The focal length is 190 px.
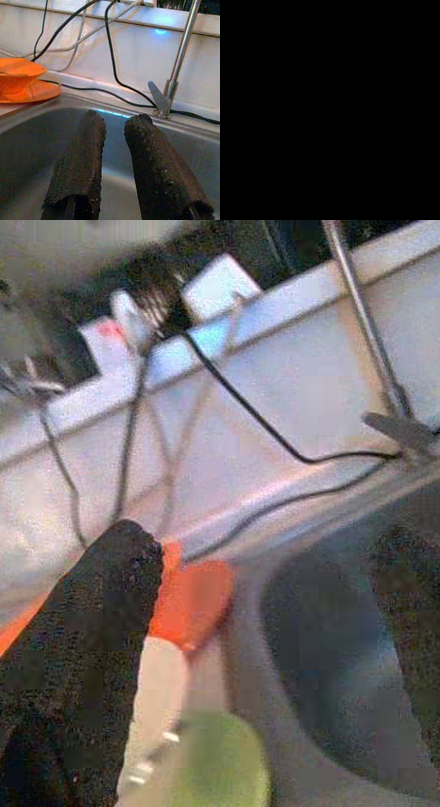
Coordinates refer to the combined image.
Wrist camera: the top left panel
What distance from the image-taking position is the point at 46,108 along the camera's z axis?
1.214ft

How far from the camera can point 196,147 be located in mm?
385

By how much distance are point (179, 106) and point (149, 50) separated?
0.522ft

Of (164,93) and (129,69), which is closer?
(164,93)

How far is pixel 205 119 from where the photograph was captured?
44.8cm

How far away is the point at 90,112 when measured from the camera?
0.095m

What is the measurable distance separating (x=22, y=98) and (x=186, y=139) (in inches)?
13.86

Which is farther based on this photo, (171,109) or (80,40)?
(171,109)

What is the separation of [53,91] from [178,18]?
1.052ft

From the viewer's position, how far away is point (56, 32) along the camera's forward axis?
41.8 cm

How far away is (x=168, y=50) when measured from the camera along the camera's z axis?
0.440 meters

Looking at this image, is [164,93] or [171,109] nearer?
[164,93]

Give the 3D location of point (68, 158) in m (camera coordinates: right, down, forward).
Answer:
(-0.015, 0.017, 0.065)

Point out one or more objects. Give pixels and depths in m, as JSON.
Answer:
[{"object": "faucet", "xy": [178, 68], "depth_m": 0.392}]

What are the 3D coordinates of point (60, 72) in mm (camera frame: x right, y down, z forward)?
(-145, -111, 533)

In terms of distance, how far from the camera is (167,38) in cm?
43.3

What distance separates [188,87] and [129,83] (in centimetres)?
14.8

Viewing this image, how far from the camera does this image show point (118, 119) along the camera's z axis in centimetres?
41.4
